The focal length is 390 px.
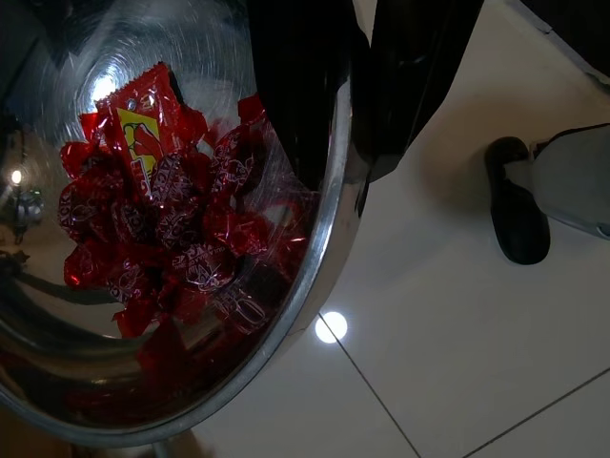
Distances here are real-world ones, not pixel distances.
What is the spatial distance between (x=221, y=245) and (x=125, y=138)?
63 mm

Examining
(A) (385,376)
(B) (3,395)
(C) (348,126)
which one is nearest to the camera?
(C) (348,126)

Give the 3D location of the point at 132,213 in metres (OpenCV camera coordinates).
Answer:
(-0.066, -0.004, 0.145)

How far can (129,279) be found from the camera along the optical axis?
0.15 m

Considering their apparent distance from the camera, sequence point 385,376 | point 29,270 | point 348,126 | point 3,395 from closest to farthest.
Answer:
point 348,126, point 3,395, point 29,270, point 385,376

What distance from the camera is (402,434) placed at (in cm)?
60.0

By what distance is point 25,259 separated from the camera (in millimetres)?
171

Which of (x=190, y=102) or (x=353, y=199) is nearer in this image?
(x=353, y=199)

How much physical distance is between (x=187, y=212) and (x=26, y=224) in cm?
9.1

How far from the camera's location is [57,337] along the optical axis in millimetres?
157

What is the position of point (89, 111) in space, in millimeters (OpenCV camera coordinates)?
(-94, -49, 166)

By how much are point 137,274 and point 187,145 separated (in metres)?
0.05

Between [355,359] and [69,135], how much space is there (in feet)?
1.80

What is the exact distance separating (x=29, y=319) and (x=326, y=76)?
0.544 ft

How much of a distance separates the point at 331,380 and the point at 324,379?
11 mm

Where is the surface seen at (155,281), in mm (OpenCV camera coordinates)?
(-57, 22, 146)

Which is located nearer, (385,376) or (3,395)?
(3,395)

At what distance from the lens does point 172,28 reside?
145 mm

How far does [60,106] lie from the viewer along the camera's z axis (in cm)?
16.8

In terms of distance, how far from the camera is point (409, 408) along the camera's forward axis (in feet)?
1.98

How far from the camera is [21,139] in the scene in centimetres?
17.1

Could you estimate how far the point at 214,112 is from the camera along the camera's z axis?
0.468 feet

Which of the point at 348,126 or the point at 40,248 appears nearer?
the point at 348,126
